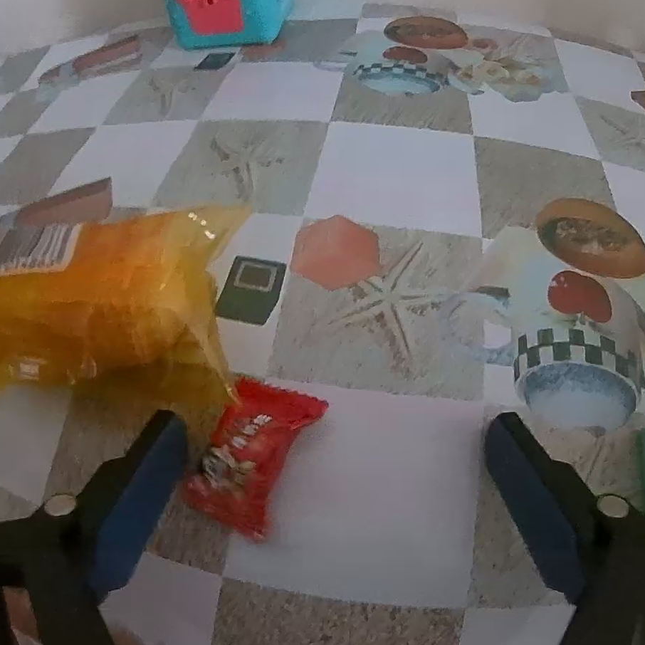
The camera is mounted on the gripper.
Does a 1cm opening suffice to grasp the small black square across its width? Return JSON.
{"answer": false}
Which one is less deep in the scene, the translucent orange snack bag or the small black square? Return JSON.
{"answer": "translucent orange snack bag"}
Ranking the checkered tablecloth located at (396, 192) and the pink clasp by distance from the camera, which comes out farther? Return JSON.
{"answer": "pink clasp"}
